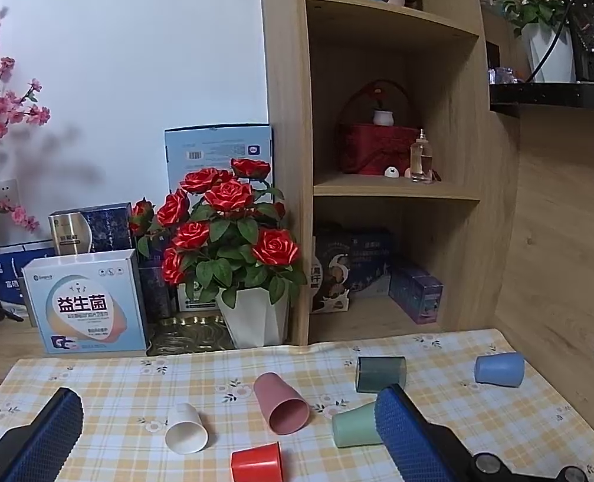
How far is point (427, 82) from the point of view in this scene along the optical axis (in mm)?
901

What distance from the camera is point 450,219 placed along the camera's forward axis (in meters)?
0.89

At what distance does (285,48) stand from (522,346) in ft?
2.85

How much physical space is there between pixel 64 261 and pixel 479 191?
96.4 centimetres

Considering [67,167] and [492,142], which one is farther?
[67,167]

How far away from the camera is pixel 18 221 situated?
771 mm

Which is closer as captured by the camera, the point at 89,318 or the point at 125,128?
the point at 89,318

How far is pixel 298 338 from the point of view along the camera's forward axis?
2.505ft

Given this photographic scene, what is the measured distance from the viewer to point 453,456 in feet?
0.24

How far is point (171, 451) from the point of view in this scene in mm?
472

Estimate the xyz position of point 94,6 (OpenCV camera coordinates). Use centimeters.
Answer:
(-52.8, -70.4, 76.5)

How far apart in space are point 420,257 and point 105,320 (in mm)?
873

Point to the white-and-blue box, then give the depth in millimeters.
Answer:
(84, 301), 713 millimeters

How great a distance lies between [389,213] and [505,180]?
1.348ft

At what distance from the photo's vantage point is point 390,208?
43.48 inches

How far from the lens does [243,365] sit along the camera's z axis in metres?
0.71

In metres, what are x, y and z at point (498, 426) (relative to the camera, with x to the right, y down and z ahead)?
(0.395, 0.320, 0.539)

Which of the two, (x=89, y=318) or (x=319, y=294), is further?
(x=319, y=294)
